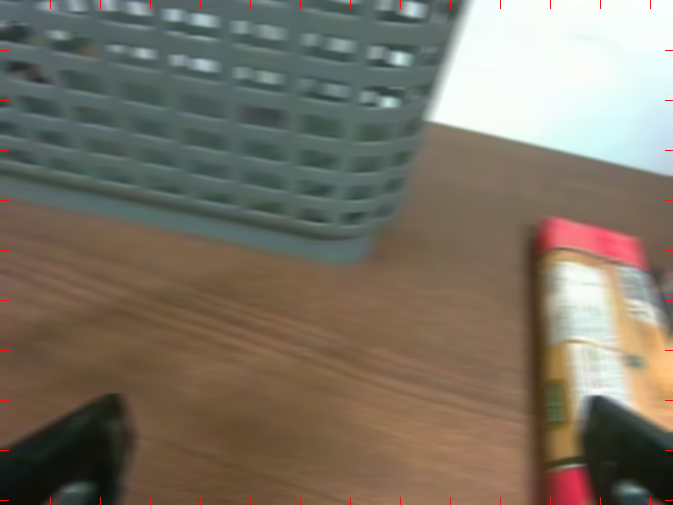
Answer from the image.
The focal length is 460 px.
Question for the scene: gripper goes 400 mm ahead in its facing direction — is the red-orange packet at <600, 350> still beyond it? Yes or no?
no

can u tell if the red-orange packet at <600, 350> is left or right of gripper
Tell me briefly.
It's right for the red-orange packet at <600, 350>.

